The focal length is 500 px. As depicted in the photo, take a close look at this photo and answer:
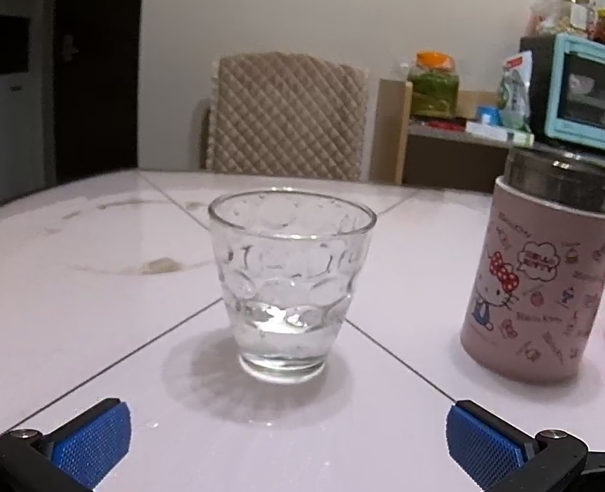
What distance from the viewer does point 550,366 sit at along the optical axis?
0.269 m

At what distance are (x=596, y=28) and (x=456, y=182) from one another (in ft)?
2.087

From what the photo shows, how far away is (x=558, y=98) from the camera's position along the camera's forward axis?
1146 mm

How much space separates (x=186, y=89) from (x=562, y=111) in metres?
1.071

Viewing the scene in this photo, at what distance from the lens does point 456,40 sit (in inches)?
53.63

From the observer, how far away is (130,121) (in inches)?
110.52

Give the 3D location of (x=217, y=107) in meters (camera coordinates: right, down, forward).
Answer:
(-0.222, -0.371, 1.286)

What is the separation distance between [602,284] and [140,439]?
26.8 centimetres

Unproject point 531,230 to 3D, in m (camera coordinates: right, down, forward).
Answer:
(0.123, -0.010, 0.251)

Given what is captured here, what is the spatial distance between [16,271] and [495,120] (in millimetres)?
1310

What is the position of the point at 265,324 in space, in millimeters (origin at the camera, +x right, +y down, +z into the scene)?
(-19, 39, 246)

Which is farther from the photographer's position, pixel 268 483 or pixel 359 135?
pixel 359 135

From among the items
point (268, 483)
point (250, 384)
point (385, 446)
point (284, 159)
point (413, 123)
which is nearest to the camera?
point (268, 483)

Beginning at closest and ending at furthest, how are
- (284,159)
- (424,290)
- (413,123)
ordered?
(424,290), (413,123), (284,159)

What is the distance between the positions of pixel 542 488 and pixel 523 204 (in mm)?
205

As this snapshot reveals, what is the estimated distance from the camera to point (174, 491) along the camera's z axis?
183mm

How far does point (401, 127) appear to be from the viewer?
43.31 inches

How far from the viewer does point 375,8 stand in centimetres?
134.3

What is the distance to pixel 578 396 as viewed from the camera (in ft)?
0.861

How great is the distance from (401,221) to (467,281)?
0.168m

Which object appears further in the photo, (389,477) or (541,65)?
(541,65)

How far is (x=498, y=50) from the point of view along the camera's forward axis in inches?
53.73

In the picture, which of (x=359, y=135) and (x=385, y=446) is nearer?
(x=385, y=446)
